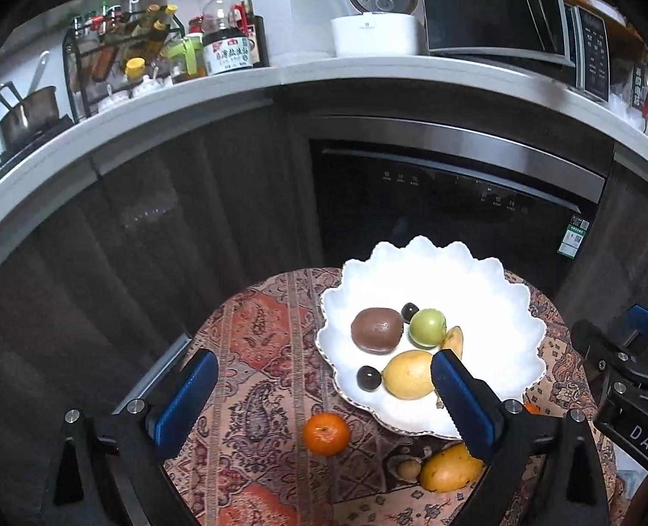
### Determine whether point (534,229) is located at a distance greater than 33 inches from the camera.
no

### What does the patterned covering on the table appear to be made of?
It appears to be made of woven or printed fabric.

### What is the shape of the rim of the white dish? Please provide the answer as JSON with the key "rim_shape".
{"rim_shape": "scalloped"}

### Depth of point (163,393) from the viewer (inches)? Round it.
3

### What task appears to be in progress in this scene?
Robotic grippers appear to be moving fruit between the table and a white dish.

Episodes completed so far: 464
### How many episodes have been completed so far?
464 episodes

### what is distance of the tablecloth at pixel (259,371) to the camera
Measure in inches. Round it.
12

